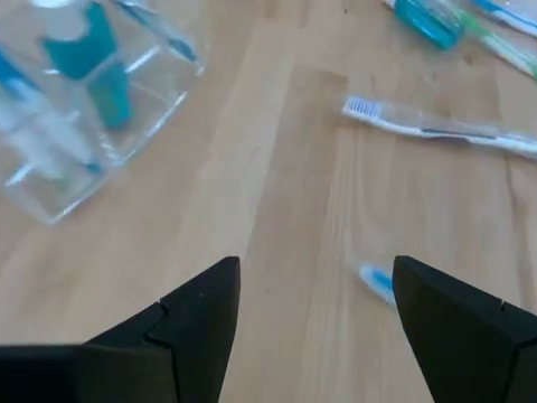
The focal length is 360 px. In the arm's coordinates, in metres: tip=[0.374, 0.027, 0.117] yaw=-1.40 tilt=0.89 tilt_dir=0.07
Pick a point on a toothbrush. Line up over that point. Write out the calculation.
Toothbrush: pixel (526, 26)
Spot straight below the gripper: (275, 341)
Gap right in the picture ≈ 0.254 m
Gap up in the picture ≈ 0.307 m
Picture right, in the arm's axes = (cos(yaw), sin(yaw)) = (cos(-1.40), sin(-1.40)) = (0.170, -0.985)
Picture up, in the arm's axes = (-sin(yaw), cos(yaw)) = (0.985, 0.170)
Move = gap right × picture right + gap up × picture up = 0.254 × (0.170, -0.985) + 0.307 × (0.985, 0.170) = (0.346, -0.198) m
New position = tip + move = (0.374, 0.027) + (0.346, -0.198) = (0.720, -0.171) m
Distance to move = √(0.346² + (-0.198)²) = 0.399 m
Lined up before the move (within 0.02 m)? 0.399 ≥ 0.02, so no
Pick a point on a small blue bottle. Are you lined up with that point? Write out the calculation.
Small blue bottle: pixel (78, 40)
Spot straight below the gripper: (275, 341)
Gap right in the picture ≈ -0.123 m
Gap up in the picture ≈ 0.147 m
Picture right, in the arm's axes = (cos(yaw), sin(yaw)) = (cos(-1.40), sin(-1.40)) = (0.170, -0.985)
Picture up, in the arm's axes = (-sin(yaw), cos(yaw)) = (0.985, 0.170)
Move = gap right × picture right + gap up × picture up = -0.123 × (0.170, -0.985) + 0.147 × (0.985, 0.170) = (0.124, 0.146) m
New position = tip + move = (0.374, 0.027) + (0.124, 0.146) = (0.498, 0.173) m
Distance to move = √(0.124² + 0.146²) = 0.192 m
Lined up (within 0.02 m)? 0.192 ≥ 0.02, so no
